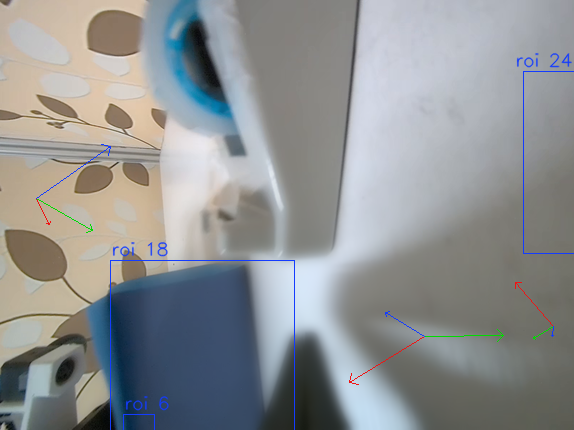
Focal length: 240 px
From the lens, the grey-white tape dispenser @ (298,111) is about 79 mm away.
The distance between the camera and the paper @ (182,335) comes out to 166 mm.
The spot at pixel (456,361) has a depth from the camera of 63 mm.
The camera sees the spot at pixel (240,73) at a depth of 71 mm.
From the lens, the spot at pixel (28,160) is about 679 mm away.
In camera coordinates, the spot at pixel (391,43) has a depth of 71 mm.
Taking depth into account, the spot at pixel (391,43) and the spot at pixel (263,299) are 150 mm apart.
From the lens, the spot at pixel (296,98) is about 78 mm away.
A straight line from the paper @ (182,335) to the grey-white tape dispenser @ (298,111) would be 155 mm long.
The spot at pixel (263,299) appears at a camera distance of 167 mm.
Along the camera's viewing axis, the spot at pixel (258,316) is 178 mm out.
